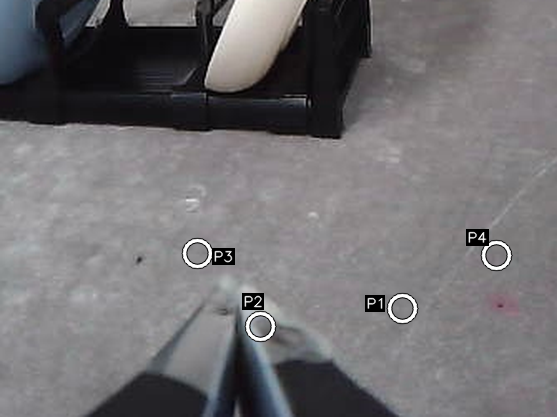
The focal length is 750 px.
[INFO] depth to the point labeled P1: 30.8 cm
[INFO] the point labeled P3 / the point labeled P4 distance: 13.2 cm
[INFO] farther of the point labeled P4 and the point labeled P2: the point labeled P4
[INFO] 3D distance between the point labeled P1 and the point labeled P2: 20.3 cm
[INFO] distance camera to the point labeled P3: 34.9 cm
